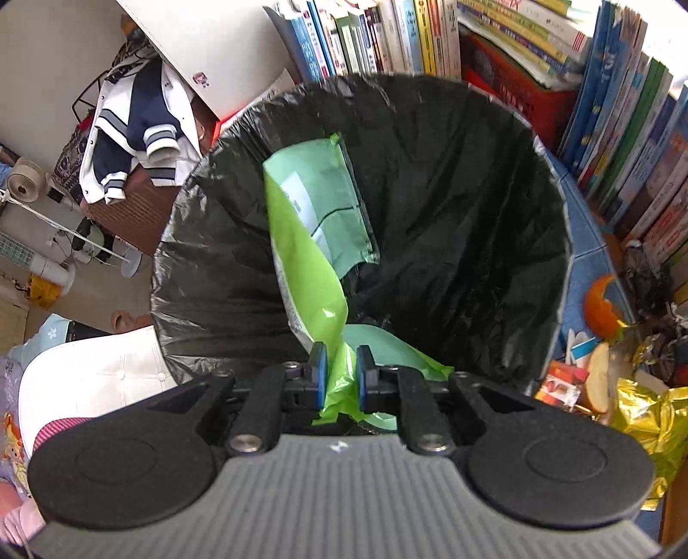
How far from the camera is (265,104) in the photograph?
0.24 metres

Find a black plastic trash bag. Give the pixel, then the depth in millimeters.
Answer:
(452, 214), 262 millimeters

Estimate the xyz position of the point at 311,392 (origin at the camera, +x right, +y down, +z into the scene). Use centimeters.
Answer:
(-0.9, 3.5, 8.8)

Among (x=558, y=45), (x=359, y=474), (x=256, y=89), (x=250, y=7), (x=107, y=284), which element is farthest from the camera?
(x=107, y=284)

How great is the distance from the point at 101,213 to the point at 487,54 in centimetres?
94.9

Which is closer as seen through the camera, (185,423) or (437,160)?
(185,423)

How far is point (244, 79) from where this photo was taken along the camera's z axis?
21.92 inches

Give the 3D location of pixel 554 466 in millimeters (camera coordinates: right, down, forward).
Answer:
(40, 37, 42)

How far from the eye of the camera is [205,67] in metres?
0.51

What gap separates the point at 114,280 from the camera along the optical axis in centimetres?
170.1

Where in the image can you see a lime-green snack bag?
[310, 240]

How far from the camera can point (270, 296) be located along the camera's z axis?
0.961 feet

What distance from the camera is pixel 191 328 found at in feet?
0.68

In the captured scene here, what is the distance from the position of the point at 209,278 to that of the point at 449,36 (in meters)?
0.49

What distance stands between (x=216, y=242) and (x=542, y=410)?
0.26 m

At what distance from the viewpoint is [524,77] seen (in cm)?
30.0

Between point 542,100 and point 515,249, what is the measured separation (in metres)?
0.27

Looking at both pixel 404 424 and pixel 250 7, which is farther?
pixel 250 7

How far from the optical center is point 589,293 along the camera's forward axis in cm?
29.6
